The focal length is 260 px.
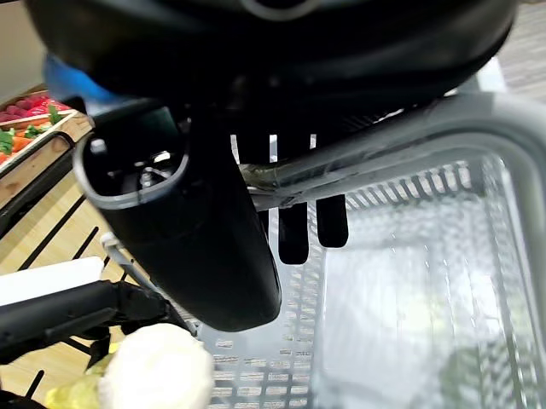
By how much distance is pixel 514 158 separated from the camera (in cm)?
7.5

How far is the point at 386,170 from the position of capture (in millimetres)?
94

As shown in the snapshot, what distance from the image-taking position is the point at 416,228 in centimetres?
33.5

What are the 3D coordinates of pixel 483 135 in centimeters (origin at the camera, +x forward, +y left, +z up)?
(7.3, -6.0, 2.2)

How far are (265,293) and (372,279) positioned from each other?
0.297 m

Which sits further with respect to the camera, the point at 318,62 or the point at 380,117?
the point at 380,117

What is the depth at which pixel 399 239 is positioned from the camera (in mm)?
342

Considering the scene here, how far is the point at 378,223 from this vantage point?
36.5 cm

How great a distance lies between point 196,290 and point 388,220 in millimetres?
342

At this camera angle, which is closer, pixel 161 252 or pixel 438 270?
pixel 161 252

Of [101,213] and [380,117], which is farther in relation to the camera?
[380,117]

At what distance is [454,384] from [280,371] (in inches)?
6.96

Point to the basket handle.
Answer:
(358, 154)

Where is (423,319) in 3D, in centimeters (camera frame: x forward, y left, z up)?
(29.4, -17.4, -12.2)

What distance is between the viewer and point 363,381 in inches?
11.74

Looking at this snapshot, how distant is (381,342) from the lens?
306 millimetres

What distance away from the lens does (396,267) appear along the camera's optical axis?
0.332 meters

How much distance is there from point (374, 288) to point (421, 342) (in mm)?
75
